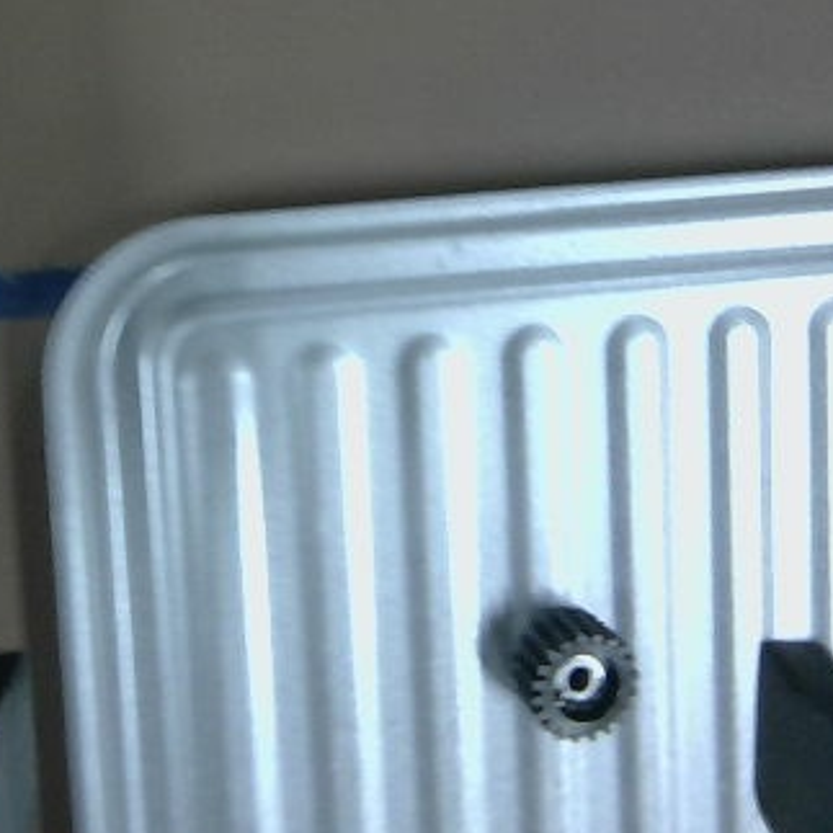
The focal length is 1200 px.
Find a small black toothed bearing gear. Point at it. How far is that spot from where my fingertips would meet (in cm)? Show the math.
Where the fingertips would meet: at (384, 674), depth ~ 16.0 cm
Small black toothed bearing gear: at (576, 666), depth ~ 22.5 cm
Forward = object depth - fingertip depth = 22.5 - 16.0 = 6.5 cm
Right of the fingertips ~ 4.1 cm
Down from the fingertips ~ 2.2 cm
Distance = sqrt(forward**2 + right**2 + down**2) = sqrt(6.5**2 + 4.1**2 + 2.2**2) = 8.0 cm
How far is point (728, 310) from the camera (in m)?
0.229
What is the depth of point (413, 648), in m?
0.229
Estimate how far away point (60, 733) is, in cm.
22.6
